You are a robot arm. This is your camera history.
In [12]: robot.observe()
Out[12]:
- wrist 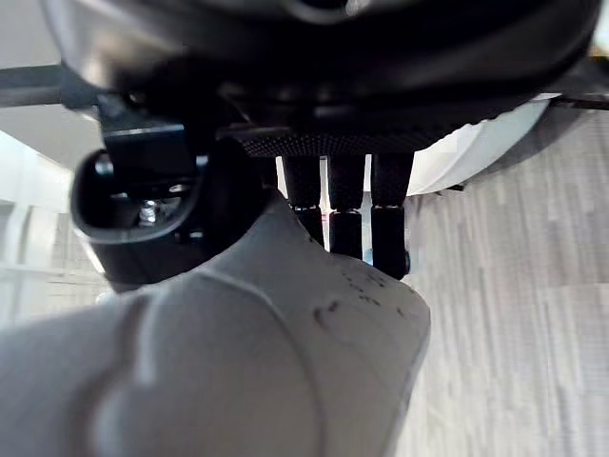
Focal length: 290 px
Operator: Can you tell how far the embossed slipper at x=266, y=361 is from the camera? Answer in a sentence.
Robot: Relative to the camera, the embossed slipper at x=266, y=361 sits at a depth of 5.2cm.
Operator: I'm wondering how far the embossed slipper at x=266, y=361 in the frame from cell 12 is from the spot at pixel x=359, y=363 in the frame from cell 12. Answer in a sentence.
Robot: The distance from the spot at pixel x=359, y=363 in the frame from cell 12 to the embossed slipper at x=266, y=361 in the frame from cell 12 is 2.2cm.
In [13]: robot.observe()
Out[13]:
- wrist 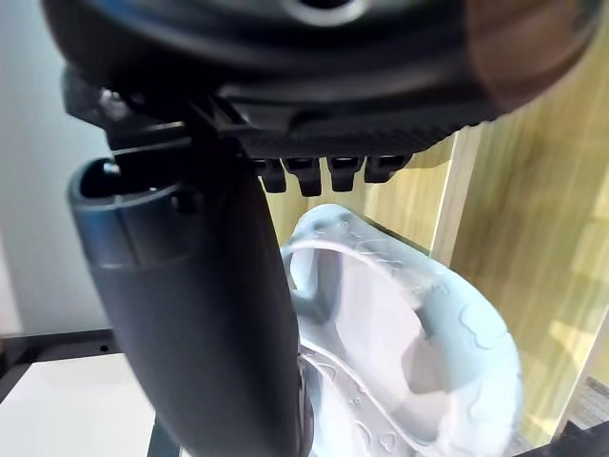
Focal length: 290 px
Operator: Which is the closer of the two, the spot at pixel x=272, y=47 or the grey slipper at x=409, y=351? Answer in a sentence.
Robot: In this photo, of the spot at pixel x=272, y=47 and the grey slipper at x=409, y=351, the one closer to the camera is the spot at pixel x=272, y=47.
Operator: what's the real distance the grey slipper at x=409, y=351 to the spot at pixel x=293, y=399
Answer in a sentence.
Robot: The distance of the grey slipper at x=409, y=351 from the spot at pixel x=293, y=399 is about 5.9cm.
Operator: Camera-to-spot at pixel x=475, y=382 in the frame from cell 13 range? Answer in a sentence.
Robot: From where the picture was taken, the spot at pixel x=475, y=382 in the frame from cell 13 is about 8.7cm away.
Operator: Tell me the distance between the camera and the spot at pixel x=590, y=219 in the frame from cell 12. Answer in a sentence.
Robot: Seen from the camera, the spot at pixel x=590, y=219 in the frame from cell 12 lies at a depth of 71.4cm.
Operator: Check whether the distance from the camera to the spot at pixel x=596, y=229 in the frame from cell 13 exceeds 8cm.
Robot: yes
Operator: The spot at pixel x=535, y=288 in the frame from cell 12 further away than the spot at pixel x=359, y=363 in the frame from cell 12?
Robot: yes
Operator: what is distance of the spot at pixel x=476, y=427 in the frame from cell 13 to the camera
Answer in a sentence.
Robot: Relative to the camera, the spot at pixel x=476, y=427 in the frame from cell 13 sits at a depth of 8.4cm.
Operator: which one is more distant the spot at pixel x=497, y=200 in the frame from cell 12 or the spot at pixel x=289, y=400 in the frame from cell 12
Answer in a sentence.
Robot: From the camera's viewpoint, the farther of the spot at pixel x=497, y=200 in the frame from cell 12 and the spot at pixel x=289, y=400 in the frame from cell 12 is the spot at pixel x=497, y=200 in the frame from cell 12.
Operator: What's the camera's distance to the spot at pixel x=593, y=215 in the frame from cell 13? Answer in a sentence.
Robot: The spot at pixel x=593, y=215 in the frame from cell 13 sits 13.6cm from the camera.
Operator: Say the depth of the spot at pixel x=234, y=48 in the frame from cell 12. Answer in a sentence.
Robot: Looking through the camera, the spot at pixel x=234, y=48 in the frame from cell 12 is about 4.3cm away.
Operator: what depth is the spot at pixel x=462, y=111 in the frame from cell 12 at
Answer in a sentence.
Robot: As far as I can tell, the spot at pixel x=462, y=111 in the frame from cell 12 is 5.6cm from the camera.
